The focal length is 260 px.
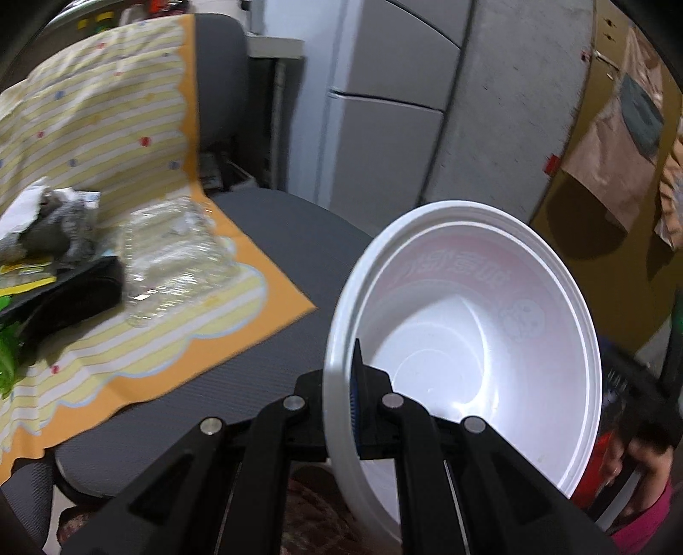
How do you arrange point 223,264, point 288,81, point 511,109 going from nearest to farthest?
point 223,264 → point 288,81 → point 511,109

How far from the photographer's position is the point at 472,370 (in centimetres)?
15.1

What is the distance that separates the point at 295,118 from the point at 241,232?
45.1 centimetres

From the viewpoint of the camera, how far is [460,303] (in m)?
0.150

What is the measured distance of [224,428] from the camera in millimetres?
63

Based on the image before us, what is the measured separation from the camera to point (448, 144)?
86.2cm

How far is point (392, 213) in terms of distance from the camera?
36.22 inches

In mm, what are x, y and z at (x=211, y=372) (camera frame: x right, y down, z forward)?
(-101, 65, 180)

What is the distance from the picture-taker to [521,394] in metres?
0.134

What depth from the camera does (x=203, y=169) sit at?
0.394 m

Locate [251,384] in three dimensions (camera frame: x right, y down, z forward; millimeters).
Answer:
(-68, 73, 181)

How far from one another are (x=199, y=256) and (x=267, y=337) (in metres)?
0.142

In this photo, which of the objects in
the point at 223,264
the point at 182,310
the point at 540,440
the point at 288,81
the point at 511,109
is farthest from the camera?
the point at 511,109

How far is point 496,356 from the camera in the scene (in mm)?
149

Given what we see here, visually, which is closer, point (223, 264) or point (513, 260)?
point (513, 260)

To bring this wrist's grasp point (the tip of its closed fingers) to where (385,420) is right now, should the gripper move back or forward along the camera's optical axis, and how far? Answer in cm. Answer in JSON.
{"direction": "back", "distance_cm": 5.9}

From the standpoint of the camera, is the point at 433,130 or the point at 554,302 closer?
the point at 554,302

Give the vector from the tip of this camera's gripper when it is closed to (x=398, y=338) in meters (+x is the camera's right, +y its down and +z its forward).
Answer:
(0.033, -0.006, 0.016)

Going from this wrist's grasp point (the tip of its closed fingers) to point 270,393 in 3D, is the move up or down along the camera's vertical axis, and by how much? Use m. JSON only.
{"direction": "down", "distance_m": 0.044}

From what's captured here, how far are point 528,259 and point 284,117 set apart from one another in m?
0.699

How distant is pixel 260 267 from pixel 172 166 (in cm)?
26.9

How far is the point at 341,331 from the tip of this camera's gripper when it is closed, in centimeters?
5.4

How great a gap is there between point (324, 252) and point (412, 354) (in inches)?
7.01

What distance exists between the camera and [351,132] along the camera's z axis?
0.525 meters

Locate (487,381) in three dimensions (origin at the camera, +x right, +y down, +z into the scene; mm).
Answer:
(99, 63, 150)

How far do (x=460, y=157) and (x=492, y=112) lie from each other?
23.4 centimetres

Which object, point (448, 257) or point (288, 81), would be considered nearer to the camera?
point (448, 257)
